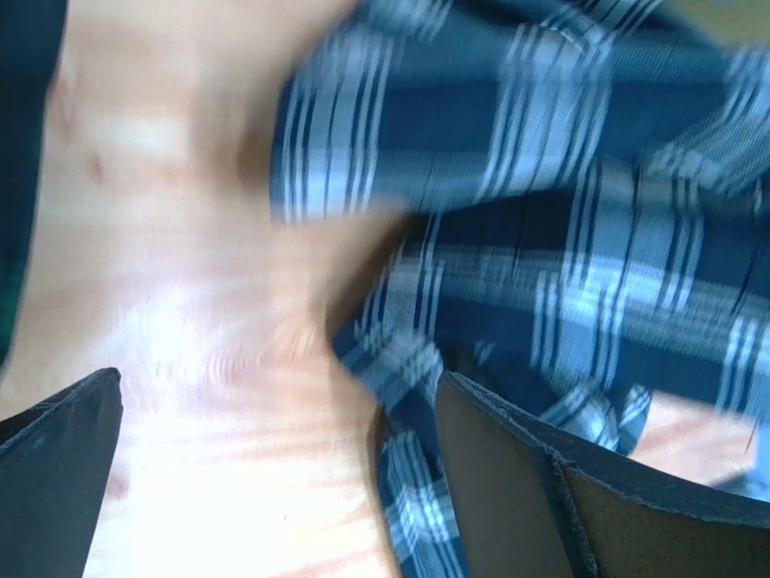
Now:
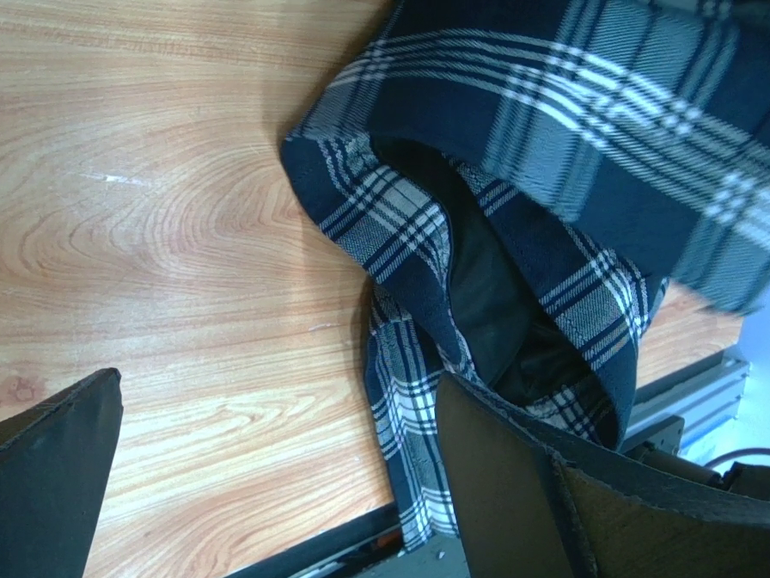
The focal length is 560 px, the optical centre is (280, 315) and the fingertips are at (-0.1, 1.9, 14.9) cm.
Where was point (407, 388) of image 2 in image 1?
[416, 494]
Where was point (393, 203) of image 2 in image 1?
[395, 345]
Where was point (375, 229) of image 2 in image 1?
[384, 366]
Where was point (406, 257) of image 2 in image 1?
[411, 387]
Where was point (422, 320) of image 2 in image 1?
[424, 437]
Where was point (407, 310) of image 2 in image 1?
[412, 428]
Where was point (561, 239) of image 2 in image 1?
[539, 382]
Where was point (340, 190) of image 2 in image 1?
[356, 339]
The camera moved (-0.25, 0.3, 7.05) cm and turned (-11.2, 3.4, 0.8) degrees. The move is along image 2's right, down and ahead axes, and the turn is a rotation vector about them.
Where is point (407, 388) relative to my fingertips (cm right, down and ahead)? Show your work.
Same point in image 1: (416, 494)
Lens distortion: small
Corrected for the turn = (416, 494) rotated by (11.2, -3.4, -0.8) degrees = (378, 376)
Parallax in x = 378 − 407 = -29 px
Pixels from centre = 378 − 280 = 98 px
Depth = (focal length × move right − pixels from centre × move ahead) / parallax = (560 × (-0.25) − 98 × 7.05) / (-29) = (-140 − 690.9) / (-29) = -830.9 / (-29) = 28.7 cm
Right of the camera = (x − centre x) × depth / focal length = (407 − 280) × 28.7 / 560 = 6.5 cm
Down from the camera = (y − centre y) × depth / focal length = (388 − 315) × 28.7 / 560 = 3.7 cm
Offset = (right, down, depth) − fingertips = (6.5, 3.7, 28.7) − (-0.1, 1.9, 14.9) = (6.6, 1.8, 13.8) cm
If I closed now, would that point be between the fingertips? no
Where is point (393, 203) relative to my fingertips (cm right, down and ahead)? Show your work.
Same point in image 1: (395, 345)
Lens distortion: small
Corrected for the turn = (395, 345) rotated by (11.2, -3.4, -0.8) degrees = (361, 234)
Parallax in x = 361 − 393 = -32 px
Pixels from centre = 361 − 280 = 81 px
Depth = (focal length × move right − pixels from centre × move ahead) / parallax = (560 × (-0.25) − 81 × 7.05) / (-32) = (-140 − 571.05) / (-32) = -711.05 / (-32) = 22.2 cm
Right of the camera = (x − centre x) × depth / focal length = (393 − 280) × 22.2 / 560 = 4.5 cm
Down from the camera = (y − centre y) × depth / focal length = (203 − 315) × 22.2 / 560 = -4.4 cm
Offset = (right, down, depth) − fingertips = (4.5, -4.4, 22.2) − (-0.1, 1.9, 14.9) = (4.6, -6.3, 7.3) cm
If I closed now, would that point be between the fingertips? no
